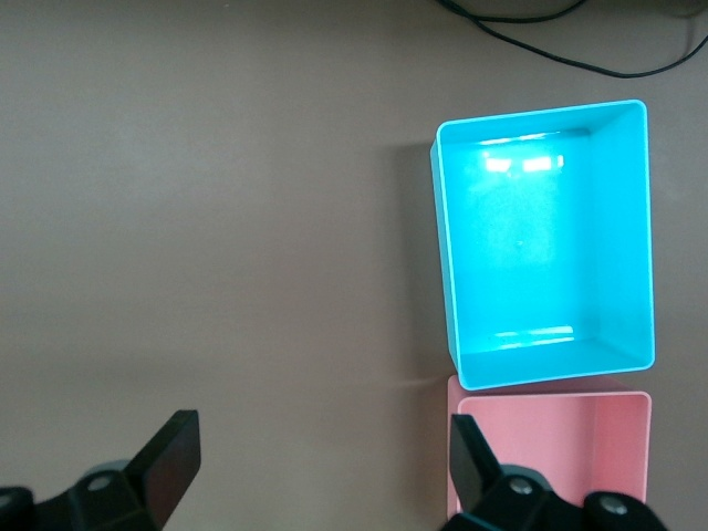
the pink-red bin at <553, 437> ↔ point <495, 368> distance (millimetres)	180
point <614, 404> depth from viewpoint (millimetres)	587
point <374, 470> to point <376, 316> dist (millimetres)	235
lens-to-pink-red bin at <553, 437> distance (millimetres)	631
viewer distance to point <643, 461> (millimetres)	540
lens-to-point <491, 222> distance (millimetres)	598
point <221, 71> camera depth (millimetres)	568
point <376, 316> observed depth (millimetres)	610
